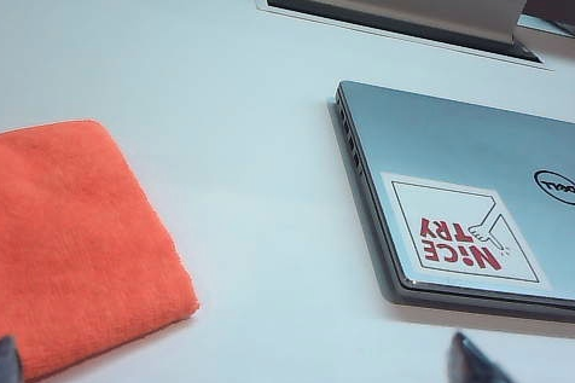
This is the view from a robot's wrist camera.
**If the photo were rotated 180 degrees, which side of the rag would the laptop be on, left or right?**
left

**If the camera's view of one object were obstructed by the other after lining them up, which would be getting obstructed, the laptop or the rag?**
the laptop

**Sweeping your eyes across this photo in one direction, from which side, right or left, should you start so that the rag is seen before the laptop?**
left

